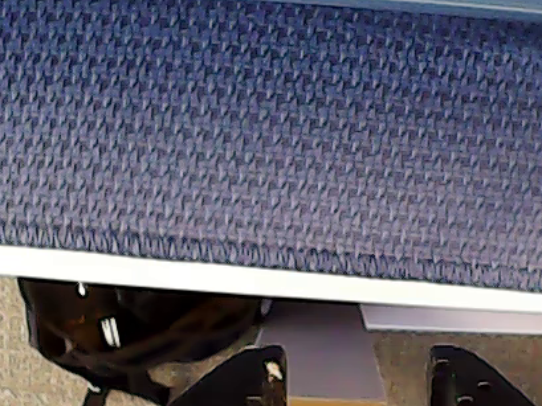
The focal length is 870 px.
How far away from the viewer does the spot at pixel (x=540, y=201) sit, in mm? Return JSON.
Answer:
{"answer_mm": 275}
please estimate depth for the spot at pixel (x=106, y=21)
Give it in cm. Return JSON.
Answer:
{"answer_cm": 27.5}
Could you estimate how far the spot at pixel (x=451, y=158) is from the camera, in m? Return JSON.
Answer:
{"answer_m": 0.275}
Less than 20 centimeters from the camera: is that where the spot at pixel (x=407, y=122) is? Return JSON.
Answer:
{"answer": false}
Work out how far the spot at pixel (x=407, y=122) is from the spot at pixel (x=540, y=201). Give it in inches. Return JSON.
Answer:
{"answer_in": 2.0}
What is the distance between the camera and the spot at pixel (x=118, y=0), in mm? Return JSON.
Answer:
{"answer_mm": 273}
